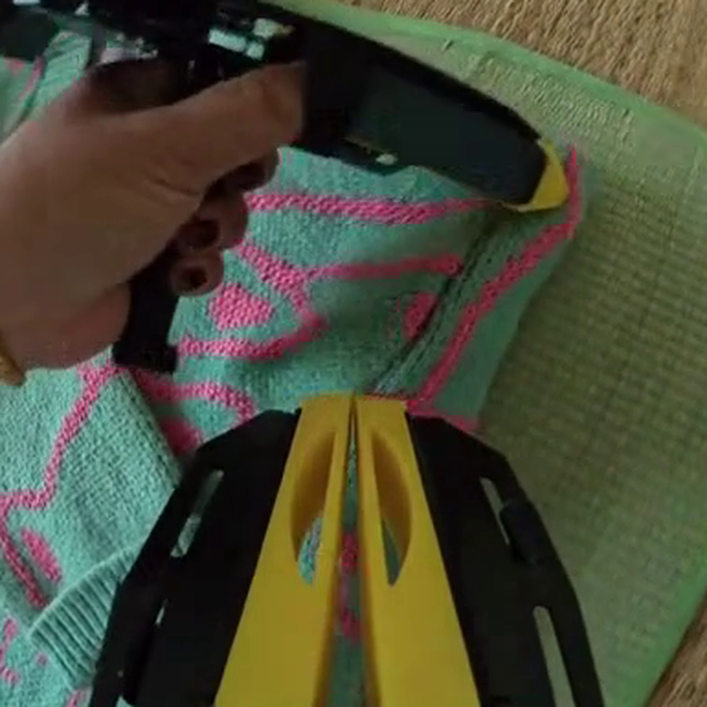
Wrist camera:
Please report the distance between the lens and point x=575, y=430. Roughly 216 mm.
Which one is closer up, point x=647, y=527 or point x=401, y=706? Point x=401, y=706, by the look of it.
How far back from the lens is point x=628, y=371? Looks like 219 mm.
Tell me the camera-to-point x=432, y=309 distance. About 217 mm from the camera.
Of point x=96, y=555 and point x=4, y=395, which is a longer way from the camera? Probably point x=4, y=395.
